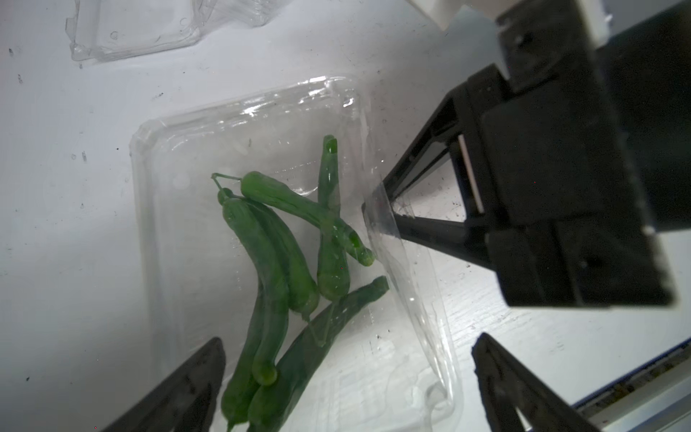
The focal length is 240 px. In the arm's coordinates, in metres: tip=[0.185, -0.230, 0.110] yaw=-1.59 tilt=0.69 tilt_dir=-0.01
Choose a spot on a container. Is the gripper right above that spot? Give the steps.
Container: pixel (113, 29)
Spot straight below the gripper: (345, 308)
Offset right in the picture ~ -0.241 m
Offset up in the picture ~ 0.259 m
Picture right, in the arm's axes = (cos(yaw), sin(yaw)) = (cos(-1.59), sin(-1.59)) = (-0.019, -1.000)
Picture up, in the arm's axes = (-sin(yaw), cos(yaw)) = (1.000, -0.019)
Move = offset right * picture right + offset up * picture up = -0.241 * (-0.019, -1.000) + 0.259 * (1.000, -0.019) = (0.264, 0.236) m
Goal = tip + move = (0.185, -0.230) + (0.264, 0.236) = (0.449, 0.006) m
Length of the move = sqrt(0.264**2 + 0.236**2) = 0.354 m
Lined up (within 0.02 m)? 0.354 >= 0.02, so no
